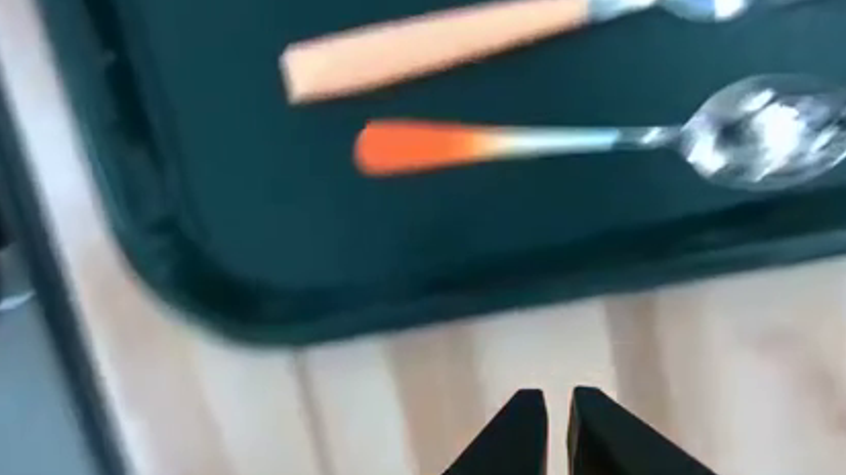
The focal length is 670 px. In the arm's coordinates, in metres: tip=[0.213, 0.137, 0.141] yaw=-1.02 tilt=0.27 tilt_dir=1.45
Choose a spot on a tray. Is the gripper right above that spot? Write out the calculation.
Tray: pixel (306, 252)
Spot straight below the gripper: (602, 289)
Gap right in the image ≈ -0.122 m
Gap up in the image ≈ 0.007 m
Image right, in the arm's axes = (cos(yaw), sin(yaw)) = (cos(-1.02), sin(-1.02)) = (0.523, -0.852)
Image up, in the arm's axes = (-sin(yaw), cos(yaw)) = (0.852, 0.523)
Move = gap right × image right + gap up × image up = -0.122 × (0.523, -0.852) + 0.007 × (0.852, 0.523) = (-0.058, 0.108) m
Target = tip + move = (0.213, 0.137) + (-0.058, 0.108) = (0.155, 0.245) m
Length of the move = √((-0.058)² + 0.108²) = 0.123 m
Lined up (within 0.02 m)? 0.123 ≥ 0.02, so no
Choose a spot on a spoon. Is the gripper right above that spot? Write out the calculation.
Spoon: pixel (775, 130)
Spot straight below the gripper: (602, 289)
Gap right in the image ≈ 0.055 m
Gap up in the image ≈ 0.055 m
Image right, in the arm's axes = (cos(yaw), sin(yaw)) = (cos(-1.02), sin(-1.02)) = (0.523, -0.852)
Image up, in the arm's axes = (-sin(yaw), cos(yaw)) = (0.852, 0.523)
Move = gap right × image right + gap up × image up = 0.055 × (0.523, -0.852) + 0.055 × (0.852, 0.523) = (0.076, -0.018) m
Target = tip + move = (0.213, 0.137) + (0.076, -0.018) = (0.289, 0.119) m
Length of the move = √(0.076² + (-0.018)²) = 0.078 m
Lined up (within 0.02 m)? 0.078 ≥ 0.02, so no
